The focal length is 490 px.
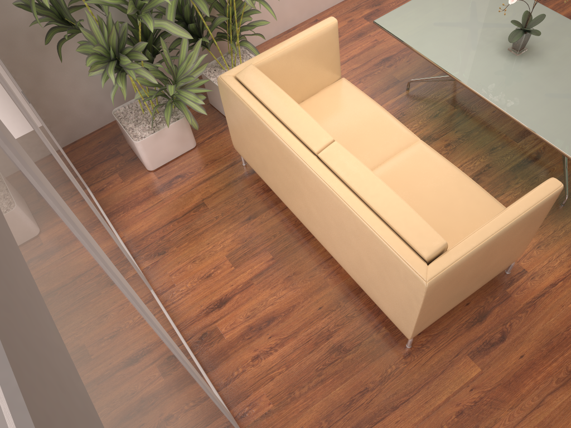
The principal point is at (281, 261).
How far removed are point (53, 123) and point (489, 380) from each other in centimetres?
346

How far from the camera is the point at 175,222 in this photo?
3.40 m

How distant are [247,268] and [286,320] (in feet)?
1.48

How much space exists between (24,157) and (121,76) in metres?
2.40

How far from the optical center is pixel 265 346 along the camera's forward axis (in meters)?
2.87

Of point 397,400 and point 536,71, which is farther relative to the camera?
point 536,71

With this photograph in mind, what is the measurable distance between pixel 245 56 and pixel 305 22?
970 millimetres

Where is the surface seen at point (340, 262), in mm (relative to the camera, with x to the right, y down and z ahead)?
(343, 2, 2855)

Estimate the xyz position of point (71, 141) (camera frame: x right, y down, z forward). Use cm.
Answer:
(-166, -95, 390)

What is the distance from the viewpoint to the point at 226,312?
301 centimetres

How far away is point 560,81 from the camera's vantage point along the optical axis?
2.94 m

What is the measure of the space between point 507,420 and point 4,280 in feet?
8.93

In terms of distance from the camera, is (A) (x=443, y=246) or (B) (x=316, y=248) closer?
(A) (x=443, y=246)

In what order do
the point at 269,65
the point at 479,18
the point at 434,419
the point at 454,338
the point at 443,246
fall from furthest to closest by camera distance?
the point at 479,18
the point at 269,65
the point at 454,338
the point at 434,419
the point at 443,246

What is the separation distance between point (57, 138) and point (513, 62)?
3280 millimetres

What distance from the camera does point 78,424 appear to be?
10.5 inches

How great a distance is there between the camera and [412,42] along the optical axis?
3256 millimetres

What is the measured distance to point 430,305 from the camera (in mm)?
2335

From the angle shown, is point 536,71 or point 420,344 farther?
point 536,71

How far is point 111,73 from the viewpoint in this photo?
110 inches

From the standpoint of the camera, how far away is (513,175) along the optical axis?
332 centimetres

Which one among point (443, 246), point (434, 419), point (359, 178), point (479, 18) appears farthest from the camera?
point (479, 18)

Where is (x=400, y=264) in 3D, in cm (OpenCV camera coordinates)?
(53, 1, 219)
